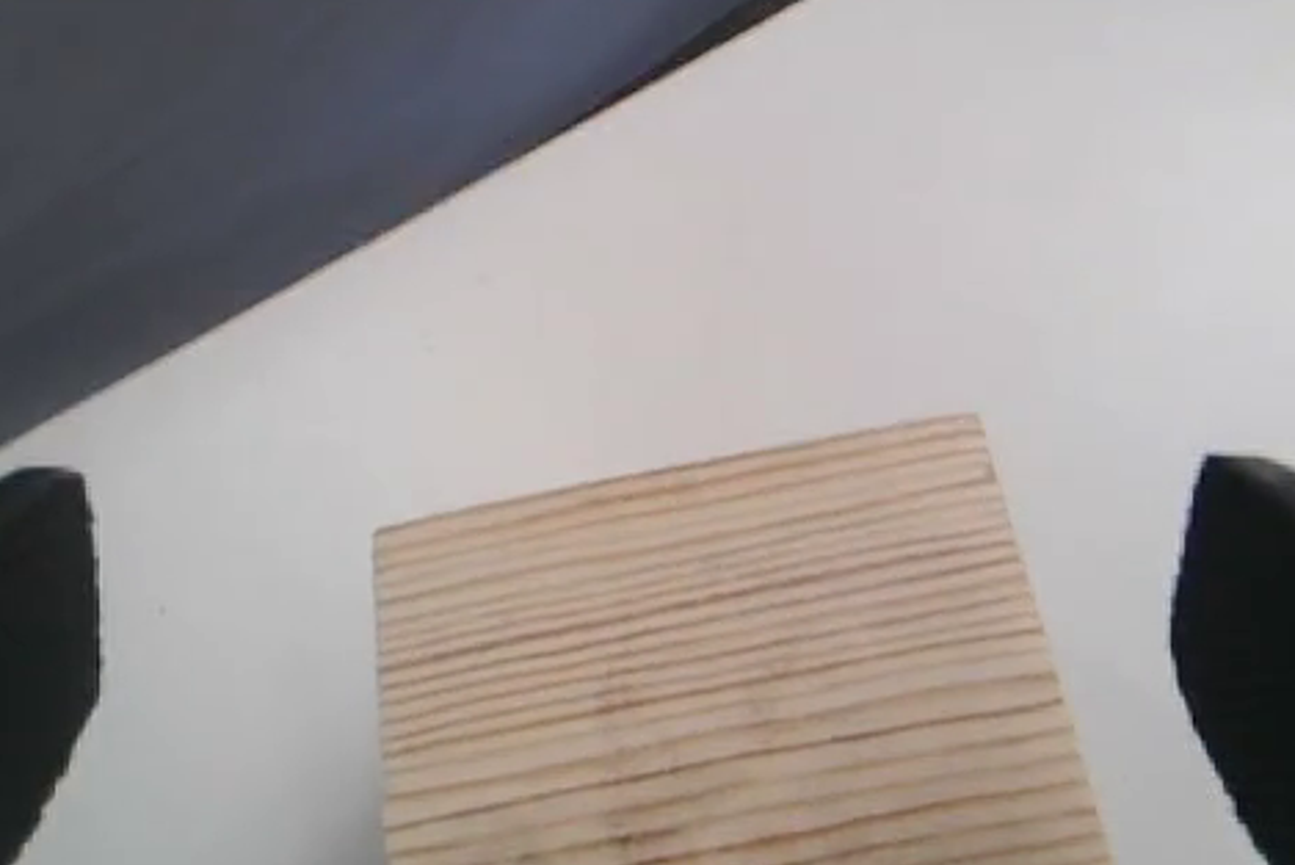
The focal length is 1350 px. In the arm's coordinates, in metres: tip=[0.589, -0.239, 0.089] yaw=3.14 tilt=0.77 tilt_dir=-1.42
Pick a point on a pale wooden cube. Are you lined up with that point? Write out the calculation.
Pale wooden cube: at (727, 714)
Where the gripper would land, going straight down: (699, 671)
Offset right in the image ≈ 0.003 m
Offset up in the image ≈ -0.004 m
Image right, in the arm's axes = (cos(yaw), sin(yaw)) = (cos(3.14), sin(3.14)) = (-1.000, 0.002)
Image up, in the arm's axes = (-sin(yaw), cos(yaw)) = (-0.002, -1.000)
Move = offset right × image right + offset up × image up = 0.003 × (-1.000, 0.002) + (-0.004) × (-0.002, -1.000) = (-0.003, 0.004) m
Target = tip + move = (0.589, -0.239) + (-0.003, 0.004) = (0.586, -0.235) m
Distance to move = √((-0.003)² + 0.004²) = 0.005 m
Lined up (within 0.02 m)? 0.005 < 0.02, so yes
